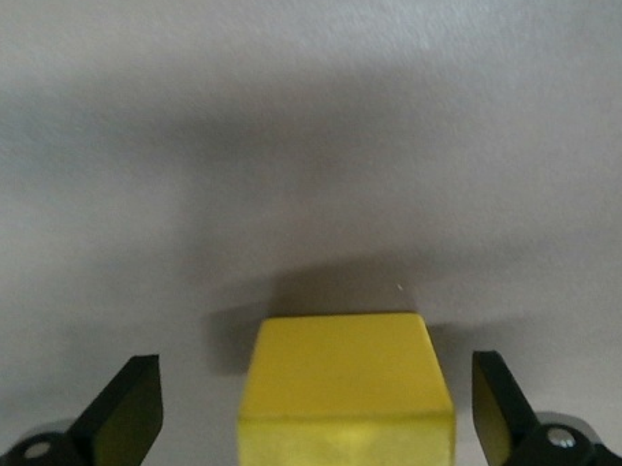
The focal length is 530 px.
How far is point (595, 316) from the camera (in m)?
0.163
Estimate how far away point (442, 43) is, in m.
0.146
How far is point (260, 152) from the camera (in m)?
0.151
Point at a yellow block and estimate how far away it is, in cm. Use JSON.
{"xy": [346, 413], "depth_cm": 12.0}
